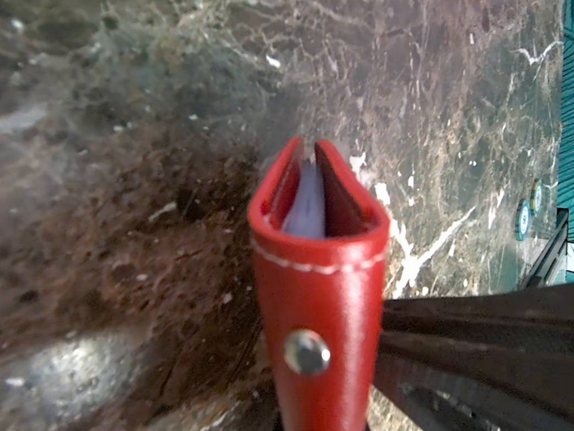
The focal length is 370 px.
Seen from the camera, the point at (558, 76) lies further off than the point at (160, 389) by about 32.7 centimetres.
Comparing the point at (117, 260) with the point at (561, 195), the object at greater depth is the point at (561, 195).
Along the camera's viewing axis, the point at (380, 71) is 16.5 centimetres out.
Along the optical axis, the point at (467, 51) is offset behind the point at (423, 322) by 13.0 centimetres.
A string stretched from the point at (160, 389) to the point at (423, 322) would measure 7.4 centimetres.
Measured point to point, the point at (380, 71) and the point at (467, 51) are 10.6 centimetres apart.
